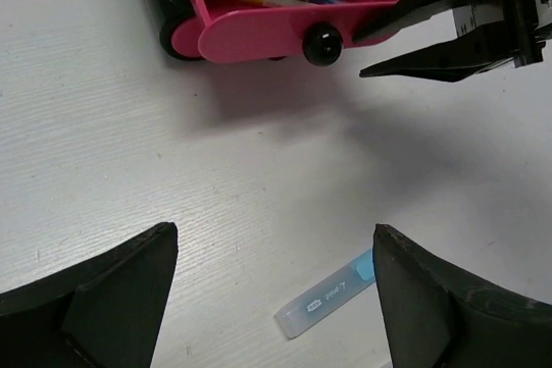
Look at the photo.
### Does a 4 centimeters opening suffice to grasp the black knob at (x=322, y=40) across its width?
yes

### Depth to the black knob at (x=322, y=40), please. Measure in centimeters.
The distance from the camera to the black knob at (x=322, y=40) is 29 centimeters.

